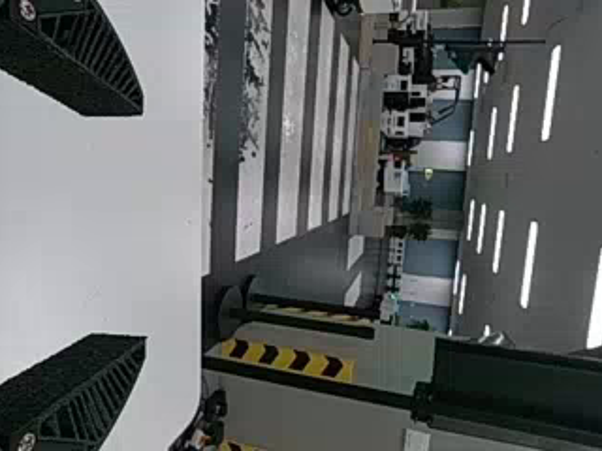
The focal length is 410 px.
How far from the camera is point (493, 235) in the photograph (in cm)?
861.5

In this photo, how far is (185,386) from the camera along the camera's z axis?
613mm

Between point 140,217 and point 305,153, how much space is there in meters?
3.412

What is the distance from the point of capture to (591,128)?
4.168m

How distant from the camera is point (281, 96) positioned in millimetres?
3048

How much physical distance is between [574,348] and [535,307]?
4.700ft

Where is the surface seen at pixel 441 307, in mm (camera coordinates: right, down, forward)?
(4332, 2534, 12687)

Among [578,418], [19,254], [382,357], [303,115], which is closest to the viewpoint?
[19,254]

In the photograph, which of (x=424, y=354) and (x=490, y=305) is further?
(x=490, y=305)

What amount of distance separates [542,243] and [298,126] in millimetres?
3874

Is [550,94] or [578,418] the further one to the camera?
[550,94]

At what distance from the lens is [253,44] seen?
249.4cm

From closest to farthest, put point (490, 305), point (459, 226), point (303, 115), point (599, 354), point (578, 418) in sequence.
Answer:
1. point (578, 418)
2. point (599, 354)
3. point (303, 115)
4. point (490, 305)
5. point (459, 226)

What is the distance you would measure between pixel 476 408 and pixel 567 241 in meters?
3.985

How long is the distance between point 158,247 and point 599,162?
15.099 ft

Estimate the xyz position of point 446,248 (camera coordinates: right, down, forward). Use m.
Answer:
(4.482, 0.723, 12.621)

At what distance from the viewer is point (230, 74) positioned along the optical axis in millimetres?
2246

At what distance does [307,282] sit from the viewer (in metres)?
4.345

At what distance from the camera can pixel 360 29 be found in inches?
235.04

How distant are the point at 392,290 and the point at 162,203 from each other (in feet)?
43.126

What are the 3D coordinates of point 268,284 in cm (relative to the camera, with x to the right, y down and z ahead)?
(-25.5, 45.9, 316.8)

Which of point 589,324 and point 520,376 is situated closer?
point 520,376

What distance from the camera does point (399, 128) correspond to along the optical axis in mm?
8970
